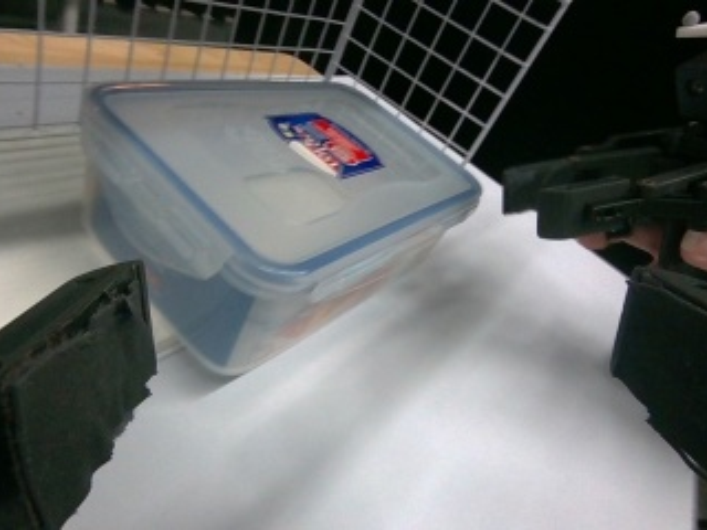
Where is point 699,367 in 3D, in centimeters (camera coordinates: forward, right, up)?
(7.4, 5.2, -1.6)

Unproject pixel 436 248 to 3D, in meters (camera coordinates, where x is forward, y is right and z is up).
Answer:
(0.388, 0.066, 0.013)

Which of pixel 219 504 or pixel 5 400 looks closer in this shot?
pixel 5 400

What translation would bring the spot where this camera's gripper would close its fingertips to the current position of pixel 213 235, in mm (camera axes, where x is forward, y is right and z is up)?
(49, -54, 18)

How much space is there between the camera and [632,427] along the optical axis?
32.1 centimetres

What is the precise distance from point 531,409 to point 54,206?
0.927 feet

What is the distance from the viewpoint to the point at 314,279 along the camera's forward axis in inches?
6.69

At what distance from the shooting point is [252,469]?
189 millimetres

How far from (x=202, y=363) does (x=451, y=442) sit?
13.0 cm

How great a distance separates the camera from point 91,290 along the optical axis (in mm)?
69

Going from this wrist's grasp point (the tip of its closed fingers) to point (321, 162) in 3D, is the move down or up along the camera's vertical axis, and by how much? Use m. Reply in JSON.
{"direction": "up", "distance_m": 0.056}

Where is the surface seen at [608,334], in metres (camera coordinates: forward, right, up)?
(0.404, 0.212, -0.058)

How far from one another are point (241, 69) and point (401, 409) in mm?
389

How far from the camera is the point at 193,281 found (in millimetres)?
176

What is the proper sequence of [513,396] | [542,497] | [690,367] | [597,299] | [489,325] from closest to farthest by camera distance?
[690,367] < [542,497] < [513,396] < [489,325] < [597,299]

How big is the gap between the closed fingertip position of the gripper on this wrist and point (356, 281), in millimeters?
94

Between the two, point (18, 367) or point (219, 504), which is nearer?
point (18, 367)

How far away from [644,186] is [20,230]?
276 mm

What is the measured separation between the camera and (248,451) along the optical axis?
19.3 cm

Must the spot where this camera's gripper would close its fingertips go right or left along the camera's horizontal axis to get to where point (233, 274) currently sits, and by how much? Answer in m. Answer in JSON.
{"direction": "left", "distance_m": 0.047}

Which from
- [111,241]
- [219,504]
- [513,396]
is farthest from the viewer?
[513,396]

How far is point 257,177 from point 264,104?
68mm

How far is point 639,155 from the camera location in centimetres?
26.3

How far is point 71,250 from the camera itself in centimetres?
20.9

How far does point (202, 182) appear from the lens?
17.5 cm

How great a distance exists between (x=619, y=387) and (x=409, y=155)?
0.761 ft
